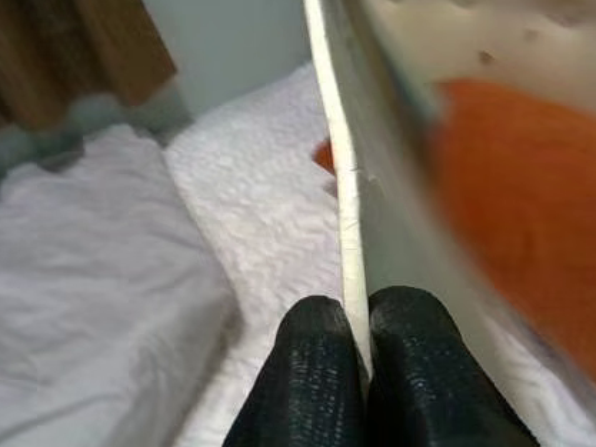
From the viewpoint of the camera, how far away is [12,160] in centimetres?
103.1

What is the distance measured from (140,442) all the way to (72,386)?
82mm

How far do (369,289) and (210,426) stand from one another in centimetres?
45.3

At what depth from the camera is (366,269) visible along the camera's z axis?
9.1 centimetres

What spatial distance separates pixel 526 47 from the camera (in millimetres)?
682

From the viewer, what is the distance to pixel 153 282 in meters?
0.680

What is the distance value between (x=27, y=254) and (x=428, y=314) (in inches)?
32.87

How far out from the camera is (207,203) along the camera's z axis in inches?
33.51

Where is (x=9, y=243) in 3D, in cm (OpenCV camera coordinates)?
(-41.8, 3.0, 85.2)

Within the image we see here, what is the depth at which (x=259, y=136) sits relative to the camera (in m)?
0.985

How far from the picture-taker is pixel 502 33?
2.333 feet

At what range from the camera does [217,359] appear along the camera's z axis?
0.567m

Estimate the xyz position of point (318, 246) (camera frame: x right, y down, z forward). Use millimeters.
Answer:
(24, 28, 690)

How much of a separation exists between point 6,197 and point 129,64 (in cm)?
29.7

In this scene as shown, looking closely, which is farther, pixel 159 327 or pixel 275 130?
pixel 275 130

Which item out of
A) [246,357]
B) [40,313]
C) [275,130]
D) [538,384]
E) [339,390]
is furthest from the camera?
[275,130]

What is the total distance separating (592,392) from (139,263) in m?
0.520

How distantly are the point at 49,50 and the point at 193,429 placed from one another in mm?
731

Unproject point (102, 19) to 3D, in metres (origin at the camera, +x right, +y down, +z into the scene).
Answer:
(-0.304, -0.317, 0.937)

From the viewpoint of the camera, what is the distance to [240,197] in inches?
32.94

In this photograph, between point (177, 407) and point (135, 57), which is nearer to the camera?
point (177, 407)

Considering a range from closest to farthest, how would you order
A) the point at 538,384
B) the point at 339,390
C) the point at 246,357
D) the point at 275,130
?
1. the point at 339,390
2. the point at 538,384
3. the point at 246,357
4. the point at 275,130

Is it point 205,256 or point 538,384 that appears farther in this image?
point 205,256
